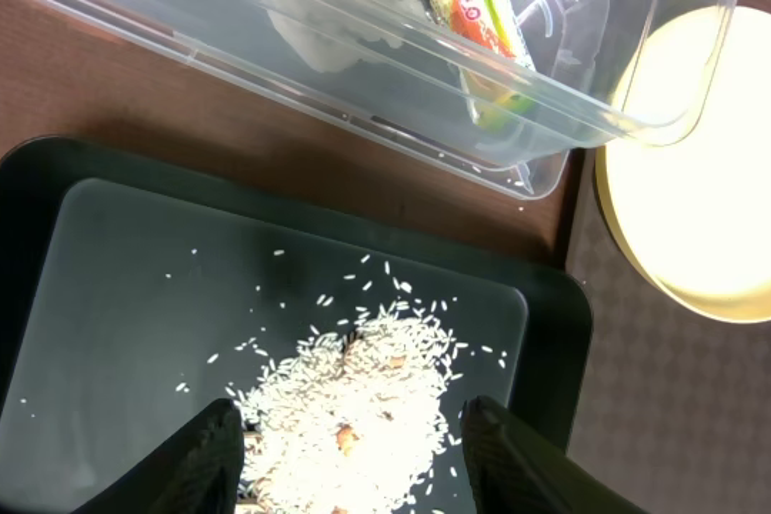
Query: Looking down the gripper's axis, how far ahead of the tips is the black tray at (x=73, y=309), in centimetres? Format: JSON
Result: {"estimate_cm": 11.2}
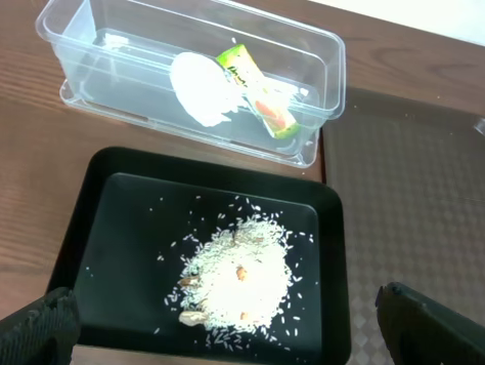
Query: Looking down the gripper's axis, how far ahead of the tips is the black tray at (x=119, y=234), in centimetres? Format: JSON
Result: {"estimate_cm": 21.5}
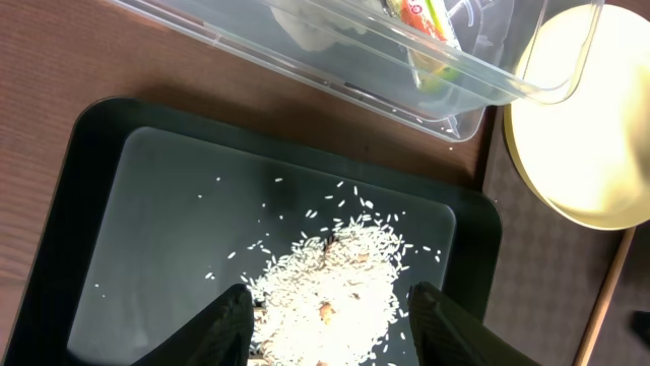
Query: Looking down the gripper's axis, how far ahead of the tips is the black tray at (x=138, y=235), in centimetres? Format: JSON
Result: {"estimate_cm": 10.8}
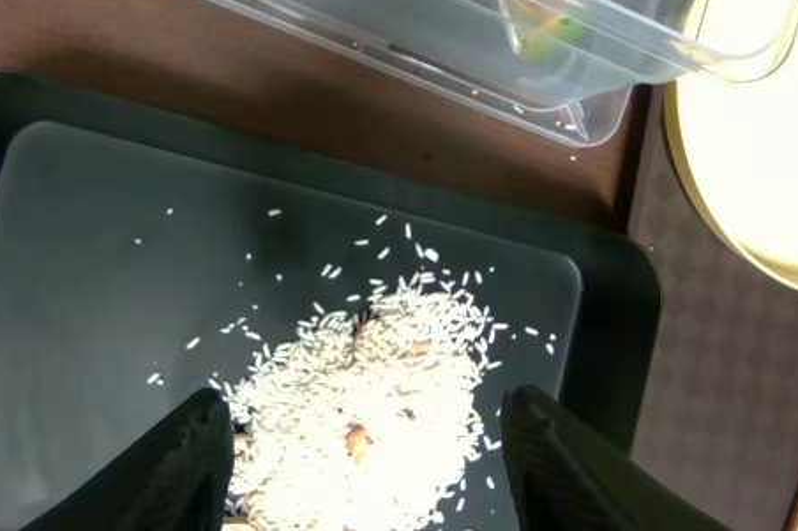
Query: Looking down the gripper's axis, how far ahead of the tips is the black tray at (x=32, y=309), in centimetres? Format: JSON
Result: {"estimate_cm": 10.8}
